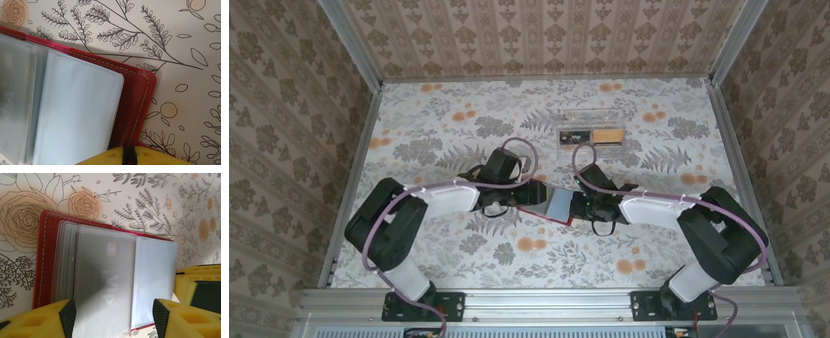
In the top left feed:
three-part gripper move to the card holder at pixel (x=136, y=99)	4 mm right; 33 mm up; 8 mm forward
